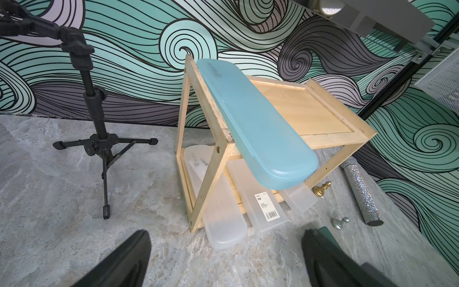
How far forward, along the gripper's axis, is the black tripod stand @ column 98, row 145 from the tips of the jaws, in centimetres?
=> 19.0 cm in the pointing direction.
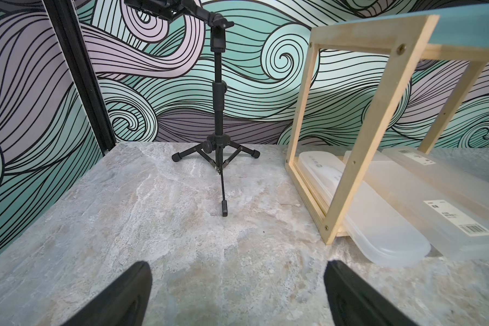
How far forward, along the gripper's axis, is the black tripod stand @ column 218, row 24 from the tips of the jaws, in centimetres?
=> 21.3 cm in the pointing direction.
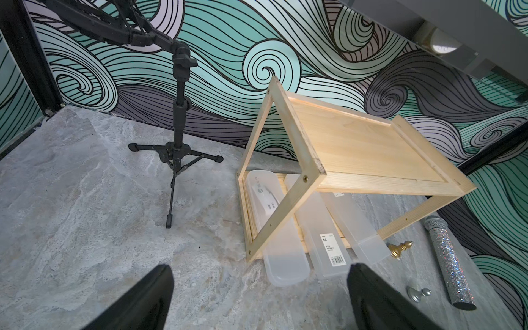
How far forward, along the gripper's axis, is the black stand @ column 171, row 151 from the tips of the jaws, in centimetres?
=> 24.2 cm in the pointing direction.
